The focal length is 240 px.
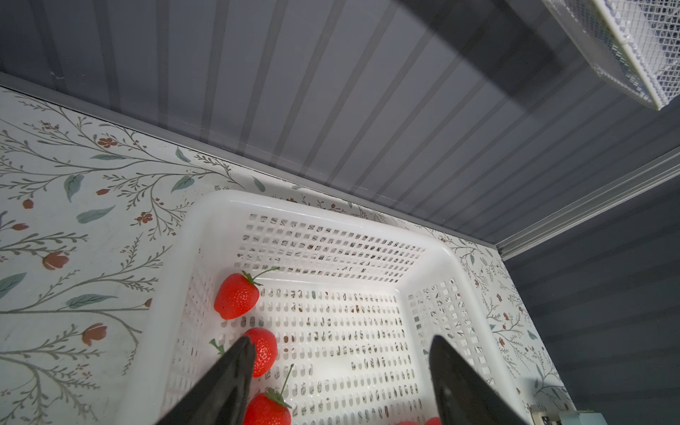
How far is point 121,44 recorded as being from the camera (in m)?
0.283

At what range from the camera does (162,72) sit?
1.014ft

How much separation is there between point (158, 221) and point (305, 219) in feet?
0.569

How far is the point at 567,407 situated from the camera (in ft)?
1.511

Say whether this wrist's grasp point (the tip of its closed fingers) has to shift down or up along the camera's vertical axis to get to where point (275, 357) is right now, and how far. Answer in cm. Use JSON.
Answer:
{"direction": "down", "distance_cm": 8.3}

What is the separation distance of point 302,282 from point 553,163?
0.541 m

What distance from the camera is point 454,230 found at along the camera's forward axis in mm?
654

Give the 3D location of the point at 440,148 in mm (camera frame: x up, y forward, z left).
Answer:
(110, 434, -184)

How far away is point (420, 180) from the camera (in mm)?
495

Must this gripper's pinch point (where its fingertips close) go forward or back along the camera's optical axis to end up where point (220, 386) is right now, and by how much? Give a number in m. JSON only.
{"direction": "back", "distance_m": 0.025}

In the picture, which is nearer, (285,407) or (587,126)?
(285,407)

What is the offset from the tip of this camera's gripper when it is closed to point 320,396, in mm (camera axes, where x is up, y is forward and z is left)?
(-137, 165, 21)

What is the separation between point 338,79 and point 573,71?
0.340 meters

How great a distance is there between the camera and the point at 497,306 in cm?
52.3

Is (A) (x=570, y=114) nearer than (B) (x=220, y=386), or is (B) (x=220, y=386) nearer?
(B) (x=220, y=386)

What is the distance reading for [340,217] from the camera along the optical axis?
26.9cm

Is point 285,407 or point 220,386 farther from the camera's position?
point 285,407

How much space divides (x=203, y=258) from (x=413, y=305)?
30.3 cm

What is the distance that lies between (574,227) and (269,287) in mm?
744

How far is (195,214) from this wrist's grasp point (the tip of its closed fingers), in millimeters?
162

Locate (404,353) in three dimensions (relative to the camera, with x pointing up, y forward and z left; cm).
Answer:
(-18.8, 33.9, -9.3)

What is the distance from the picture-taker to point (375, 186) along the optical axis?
1.633 feet

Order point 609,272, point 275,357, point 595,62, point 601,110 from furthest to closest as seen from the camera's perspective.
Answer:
point 609,272 > point 601,110 > point 595,62 > point 275,357

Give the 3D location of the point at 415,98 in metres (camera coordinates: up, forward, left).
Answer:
(0.161, 0.360, -0.114)

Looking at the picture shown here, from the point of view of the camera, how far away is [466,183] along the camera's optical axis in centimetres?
51.2

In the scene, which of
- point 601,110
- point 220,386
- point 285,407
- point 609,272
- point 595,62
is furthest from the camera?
point 609,272

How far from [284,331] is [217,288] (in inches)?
3.49
